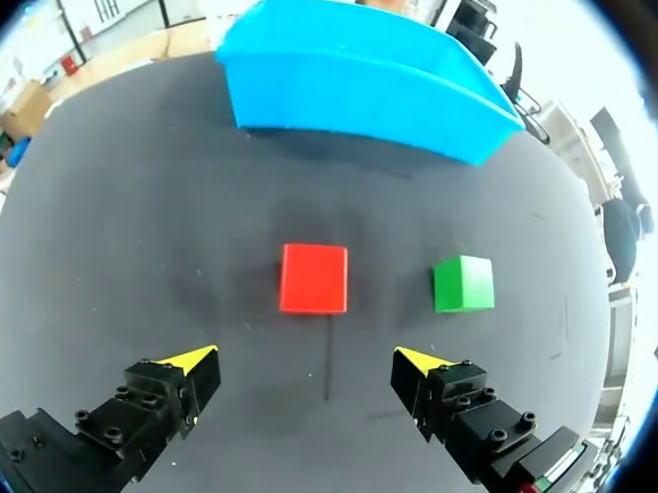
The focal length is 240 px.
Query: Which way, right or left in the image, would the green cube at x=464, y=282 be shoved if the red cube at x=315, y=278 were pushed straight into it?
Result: right
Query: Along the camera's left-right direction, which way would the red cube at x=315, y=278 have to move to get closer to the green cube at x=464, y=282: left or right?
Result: right
